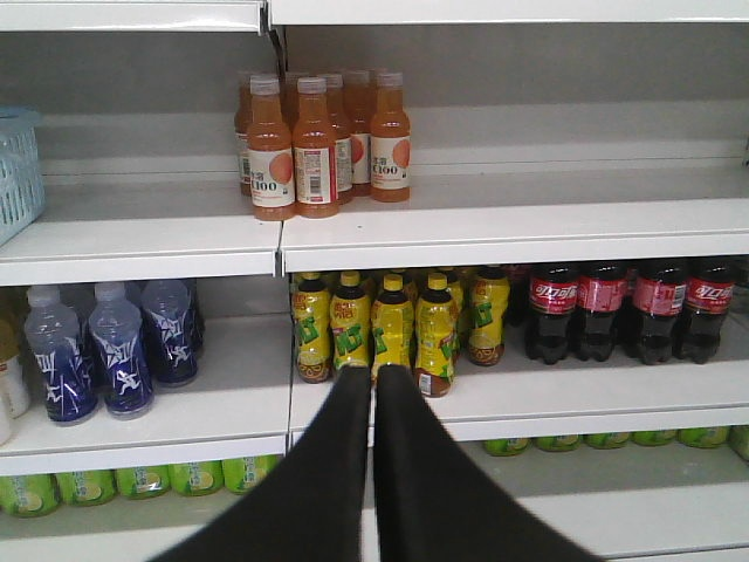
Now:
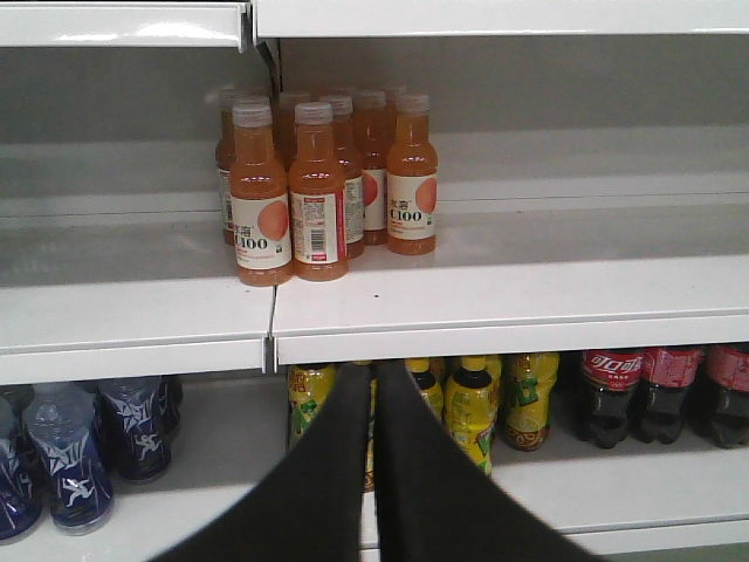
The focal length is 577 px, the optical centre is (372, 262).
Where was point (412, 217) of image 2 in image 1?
[390, 170]
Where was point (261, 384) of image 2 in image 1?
[269, 321]
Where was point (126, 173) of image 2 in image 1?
[161, 140]
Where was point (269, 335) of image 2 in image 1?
[278, 250]
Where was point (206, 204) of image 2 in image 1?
[227, 165]
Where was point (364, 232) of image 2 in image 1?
[352, 184]
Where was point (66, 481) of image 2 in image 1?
[119, 374]
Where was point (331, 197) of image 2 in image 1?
[325, 150]
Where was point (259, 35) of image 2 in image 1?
[273, 24]
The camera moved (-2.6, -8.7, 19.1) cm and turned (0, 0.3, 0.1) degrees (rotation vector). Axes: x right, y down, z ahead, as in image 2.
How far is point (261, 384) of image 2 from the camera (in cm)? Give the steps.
Same point in image 1: (269, 321)
Lens distortion: small
Without the rotation = (269, 321) rotated by (0, -0.3, -0.1) degrees = (266, 321)
Parallax in y = 321 - 384 = -63 px
Pixels from centre = 321 - 262 = 59 px
Depth = (focal length * move down - pixels from centre * move ahead) / parallax = (577 * (-8.7) - 59 * 19.1) / (-63) = (-5019.9 - 1126.9) / (-63) = -6146.8 / (-63) = 97.6 cm
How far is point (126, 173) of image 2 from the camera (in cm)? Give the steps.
Same point in image 1: (161, 140)
Lens distortion: small
Without the rotation = (161, 140) rotated by (0, -0.3, -0.1) degrees = (157, 140)
Parallax in y = 140 - 173 = -33 px
Pixels from centre = 140 - 262 = -122 px
Depth = (focal length * move down - pixels from centre * move ahead) / parallax = (577 * (-8.7) - (-122) * 19.1) / (-33) = (-5019.9 - (-2330.2)) / (-33) = -2689.7 / (-33) = 81.5 cm
